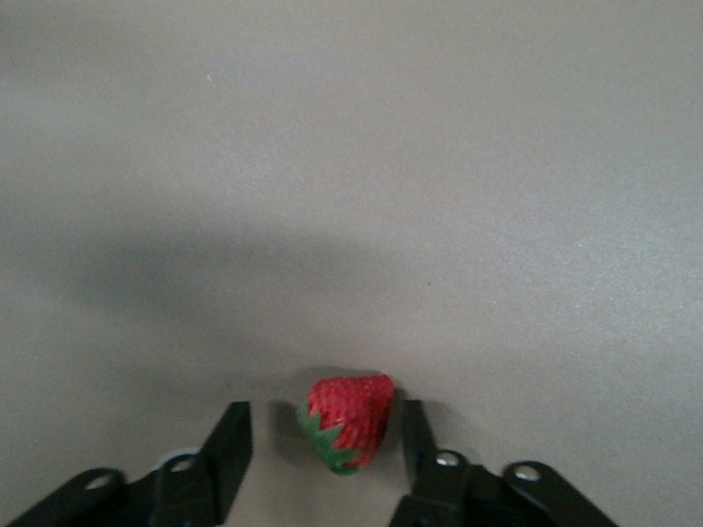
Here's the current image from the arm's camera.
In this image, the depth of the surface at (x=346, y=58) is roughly 6.6 in.
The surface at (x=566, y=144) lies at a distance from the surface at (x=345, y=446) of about 5.3 in.
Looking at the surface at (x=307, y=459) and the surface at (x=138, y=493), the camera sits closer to the surface at (x=138, y=493).
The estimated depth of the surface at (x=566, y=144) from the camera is 6.2 in.
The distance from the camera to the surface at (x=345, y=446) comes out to 5.5 in.
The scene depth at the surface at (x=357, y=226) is 6.5 in.
